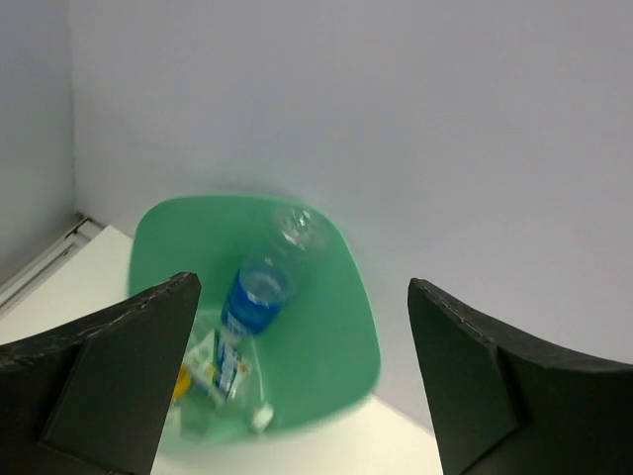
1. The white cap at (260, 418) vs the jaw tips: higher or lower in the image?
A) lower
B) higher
A
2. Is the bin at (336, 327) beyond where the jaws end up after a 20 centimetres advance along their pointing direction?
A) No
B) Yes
A
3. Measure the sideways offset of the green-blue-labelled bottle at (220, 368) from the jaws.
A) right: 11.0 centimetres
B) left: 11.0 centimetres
B
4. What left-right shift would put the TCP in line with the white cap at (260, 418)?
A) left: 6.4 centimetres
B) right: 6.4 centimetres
A
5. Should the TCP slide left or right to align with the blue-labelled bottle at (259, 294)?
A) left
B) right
A
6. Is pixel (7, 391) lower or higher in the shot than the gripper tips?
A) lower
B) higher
A
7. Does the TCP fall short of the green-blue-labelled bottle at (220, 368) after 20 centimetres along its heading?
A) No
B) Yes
A
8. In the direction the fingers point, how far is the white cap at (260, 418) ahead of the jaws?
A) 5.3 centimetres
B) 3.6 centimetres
A
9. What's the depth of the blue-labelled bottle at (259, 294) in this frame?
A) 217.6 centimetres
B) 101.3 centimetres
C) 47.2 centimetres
C
